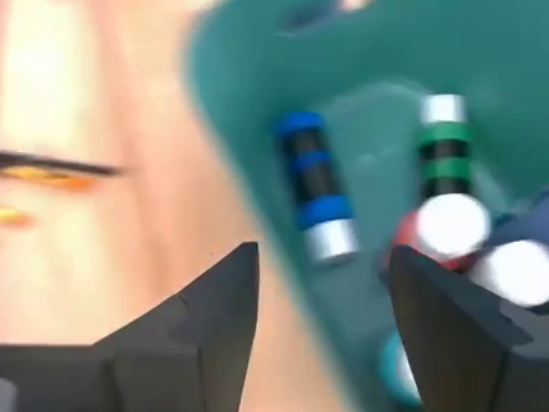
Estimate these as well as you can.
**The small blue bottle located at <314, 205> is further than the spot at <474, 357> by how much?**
That's about 0.186 metres.

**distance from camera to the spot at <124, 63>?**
Its depth is about 0.334 metres.

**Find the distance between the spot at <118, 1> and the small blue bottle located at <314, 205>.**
approx 0.257 metres

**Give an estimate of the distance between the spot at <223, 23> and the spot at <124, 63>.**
~0.168 metres

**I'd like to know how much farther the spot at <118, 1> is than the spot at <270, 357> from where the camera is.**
The spot at <118, 1> is farther by 0.100 metres.

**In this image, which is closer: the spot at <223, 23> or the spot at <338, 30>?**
The spot at <223, 23>.

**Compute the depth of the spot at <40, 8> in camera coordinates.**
Roughly 0.358 metres from the viewpoint.

